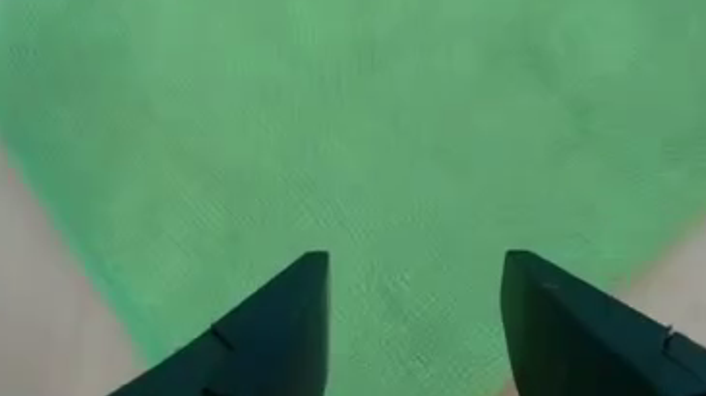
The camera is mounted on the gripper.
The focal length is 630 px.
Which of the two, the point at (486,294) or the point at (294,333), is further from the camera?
The point at (486,294).

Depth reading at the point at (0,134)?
About 8.2 in.

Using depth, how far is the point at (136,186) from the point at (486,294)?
About 4.4 in.

